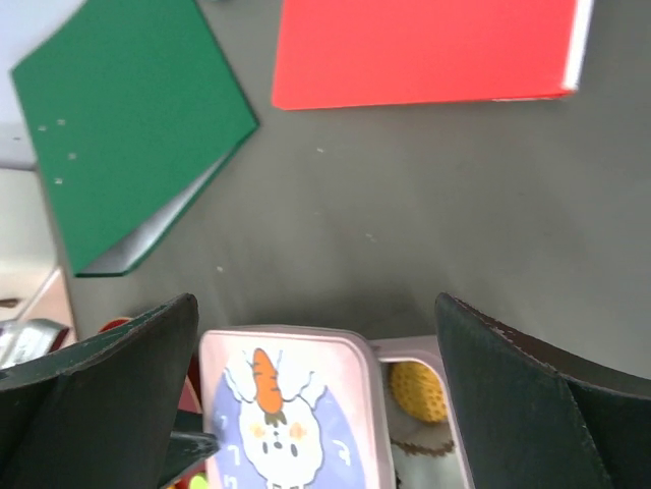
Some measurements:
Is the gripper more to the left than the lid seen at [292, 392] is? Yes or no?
No
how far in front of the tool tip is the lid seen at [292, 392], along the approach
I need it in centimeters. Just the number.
1.9
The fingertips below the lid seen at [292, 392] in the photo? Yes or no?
No
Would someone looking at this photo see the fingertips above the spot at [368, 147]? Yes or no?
No
